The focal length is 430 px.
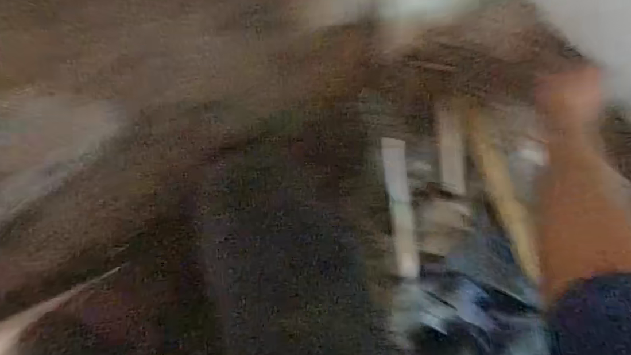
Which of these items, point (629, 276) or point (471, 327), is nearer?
point (629, 276)

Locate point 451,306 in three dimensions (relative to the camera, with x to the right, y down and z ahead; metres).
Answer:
(0.202, 0.191, 0.654)

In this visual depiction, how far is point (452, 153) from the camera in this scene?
0.65 meters

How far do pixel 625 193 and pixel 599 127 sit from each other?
0.303 ft

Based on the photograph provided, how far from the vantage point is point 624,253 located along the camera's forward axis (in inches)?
22.42

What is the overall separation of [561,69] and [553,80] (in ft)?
0.06

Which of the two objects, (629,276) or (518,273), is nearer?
(629,276)

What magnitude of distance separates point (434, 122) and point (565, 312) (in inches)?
12.10

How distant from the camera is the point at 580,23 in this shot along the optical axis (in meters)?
0.61

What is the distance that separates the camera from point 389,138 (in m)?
0.67

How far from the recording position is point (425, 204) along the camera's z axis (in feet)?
2.21

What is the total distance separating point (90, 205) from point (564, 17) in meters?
0.67

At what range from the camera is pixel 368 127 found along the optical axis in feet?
2.20

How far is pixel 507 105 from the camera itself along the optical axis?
24.91 inches

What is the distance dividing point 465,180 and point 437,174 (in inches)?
1.64

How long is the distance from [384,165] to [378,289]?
193mm

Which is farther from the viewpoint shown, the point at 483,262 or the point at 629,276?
the point at 483,262

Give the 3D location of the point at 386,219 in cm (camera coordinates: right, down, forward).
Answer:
(11.3, 6.5, 68.5)

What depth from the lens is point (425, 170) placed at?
667mm

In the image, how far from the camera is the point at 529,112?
0.63 meters

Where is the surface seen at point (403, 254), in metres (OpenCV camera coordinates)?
(0.137, 0.119, 0.679)
